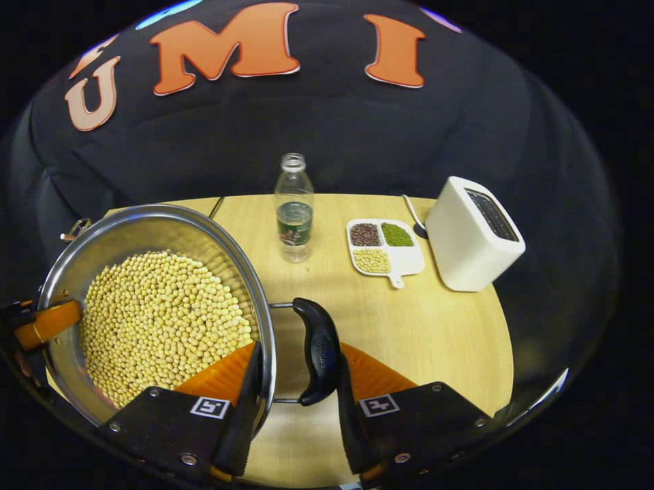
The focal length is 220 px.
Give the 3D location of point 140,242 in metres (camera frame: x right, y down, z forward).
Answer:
(-0.182, -0.008, 0.167)

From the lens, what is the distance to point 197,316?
0.537 ft

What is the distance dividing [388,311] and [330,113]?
1.561 feet

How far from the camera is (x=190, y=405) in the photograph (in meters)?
0.052

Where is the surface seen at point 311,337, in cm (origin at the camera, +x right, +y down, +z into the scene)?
(-0.8, 6.3, 12.7)

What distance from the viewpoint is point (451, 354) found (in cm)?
29.4

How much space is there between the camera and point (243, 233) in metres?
0.458

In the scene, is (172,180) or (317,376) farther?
(172,180)

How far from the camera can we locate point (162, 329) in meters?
0.143

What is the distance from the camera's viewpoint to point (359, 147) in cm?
51.8

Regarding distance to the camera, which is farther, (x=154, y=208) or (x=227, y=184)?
(x=227, y=184)

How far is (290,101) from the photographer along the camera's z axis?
390 mm

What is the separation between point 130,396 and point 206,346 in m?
0.107

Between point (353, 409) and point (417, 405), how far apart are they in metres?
0.027

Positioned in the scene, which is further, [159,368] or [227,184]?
[227,184]

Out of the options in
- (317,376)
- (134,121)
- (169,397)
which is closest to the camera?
(169,397)

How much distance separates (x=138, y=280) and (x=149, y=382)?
11.7 centimetres

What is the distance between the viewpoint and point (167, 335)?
14.1 centimetres

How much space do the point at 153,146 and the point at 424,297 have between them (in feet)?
2.413

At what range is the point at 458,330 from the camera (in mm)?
327

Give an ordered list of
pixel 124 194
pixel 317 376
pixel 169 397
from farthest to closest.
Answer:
pixel 124 194 → pixel 317 376 → pixel 169 397

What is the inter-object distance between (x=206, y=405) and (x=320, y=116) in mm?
556

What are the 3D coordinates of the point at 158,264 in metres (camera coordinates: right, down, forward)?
(-0.166, 0.018, 0.178)
